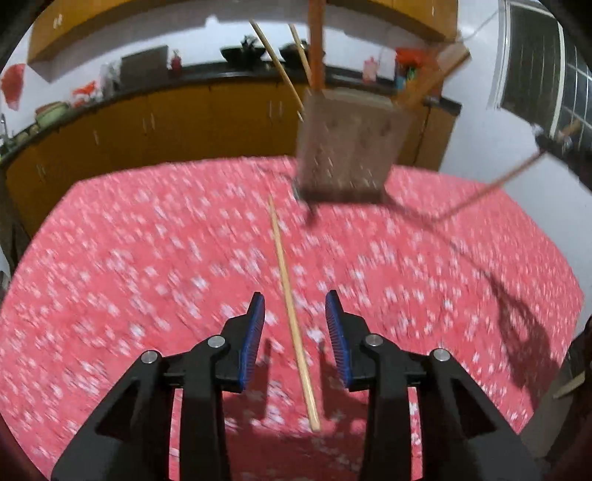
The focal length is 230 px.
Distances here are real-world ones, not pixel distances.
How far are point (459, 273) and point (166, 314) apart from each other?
0.32 metres

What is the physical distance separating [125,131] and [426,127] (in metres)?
2.14

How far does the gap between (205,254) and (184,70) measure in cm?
180.5

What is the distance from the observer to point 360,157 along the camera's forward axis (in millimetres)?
265

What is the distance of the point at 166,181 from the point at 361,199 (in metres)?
0.30

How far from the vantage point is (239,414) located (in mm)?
116

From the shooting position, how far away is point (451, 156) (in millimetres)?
1608

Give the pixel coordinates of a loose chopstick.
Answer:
[292, 315]

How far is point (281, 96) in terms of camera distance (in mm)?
1135

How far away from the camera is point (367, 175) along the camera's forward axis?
0.29 meters

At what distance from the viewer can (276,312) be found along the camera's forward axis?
18.0cm

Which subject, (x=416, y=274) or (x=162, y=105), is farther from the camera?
(x=162, y=105)

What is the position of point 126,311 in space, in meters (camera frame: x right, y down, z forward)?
(-0.149, 0.063, 0.154)

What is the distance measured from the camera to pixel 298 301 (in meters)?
0.19

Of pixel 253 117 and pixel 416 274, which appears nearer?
pixel 416 274

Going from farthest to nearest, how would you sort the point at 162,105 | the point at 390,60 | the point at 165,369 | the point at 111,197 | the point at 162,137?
1. the point at 390,60
2. the point at 162,137
3. the point at 162,105
4. the point at 111,197
5. the point at 165,369

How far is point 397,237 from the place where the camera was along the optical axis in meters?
0.27

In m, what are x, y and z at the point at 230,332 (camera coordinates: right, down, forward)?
(-0.026, 0.037, 0.084)
